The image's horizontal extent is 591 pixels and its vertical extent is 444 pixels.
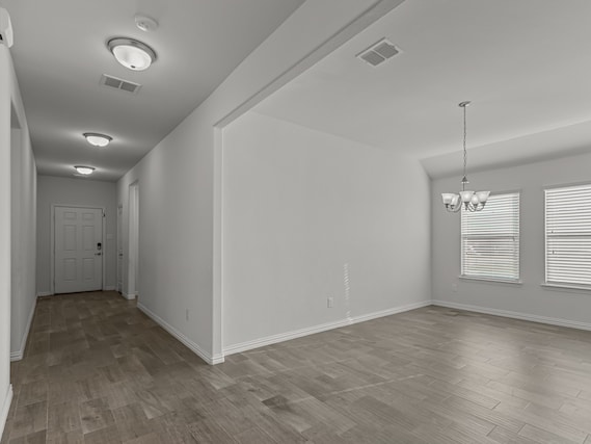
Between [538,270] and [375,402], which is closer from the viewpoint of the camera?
[375,402]

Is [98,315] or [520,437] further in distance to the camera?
[98,315]

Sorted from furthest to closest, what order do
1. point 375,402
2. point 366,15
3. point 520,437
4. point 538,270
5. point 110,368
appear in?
1. point 538,270
2. point 110,368
3. point 375,402
4. point 520,437
5. point 366,15

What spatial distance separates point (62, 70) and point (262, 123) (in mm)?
1985

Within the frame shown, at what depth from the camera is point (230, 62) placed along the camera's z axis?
3012 millimetres

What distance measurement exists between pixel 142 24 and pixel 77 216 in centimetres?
736

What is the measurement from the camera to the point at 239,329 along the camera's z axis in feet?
13.0

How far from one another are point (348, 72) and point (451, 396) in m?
2.94

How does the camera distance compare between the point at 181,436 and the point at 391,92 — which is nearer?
the point at 181,436

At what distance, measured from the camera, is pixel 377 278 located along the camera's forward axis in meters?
5.53

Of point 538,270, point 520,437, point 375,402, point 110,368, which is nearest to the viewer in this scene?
point 520,437

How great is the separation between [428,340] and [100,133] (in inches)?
206

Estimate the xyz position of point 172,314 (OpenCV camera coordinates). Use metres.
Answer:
(-1.64, 1.24, 4.69)

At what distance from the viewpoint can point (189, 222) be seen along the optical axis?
13.8 feet

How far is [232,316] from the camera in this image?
12.8ft

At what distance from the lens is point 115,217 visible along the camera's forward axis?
8.82 m

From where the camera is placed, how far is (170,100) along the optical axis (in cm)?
381

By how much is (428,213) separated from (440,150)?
4.50 feet

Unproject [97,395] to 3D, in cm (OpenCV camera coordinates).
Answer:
(-162, 142, 289)

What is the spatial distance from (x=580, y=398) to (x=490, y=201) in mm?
3795

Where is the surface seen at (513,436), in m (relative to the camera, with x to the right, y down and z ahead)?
(1.43, 1.41, 2.21)

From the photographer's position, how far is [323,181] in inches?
190

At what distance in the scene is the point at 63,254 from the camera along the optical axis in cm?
825
